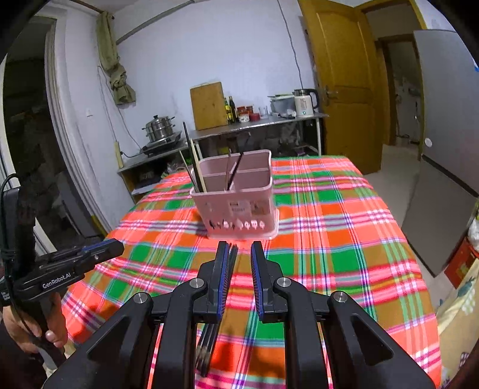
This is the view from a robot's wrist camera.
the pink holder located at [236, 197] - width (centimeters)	14
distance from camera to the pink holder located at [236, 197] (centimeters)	31
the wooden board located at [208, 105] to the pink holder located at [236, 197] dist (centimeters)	158
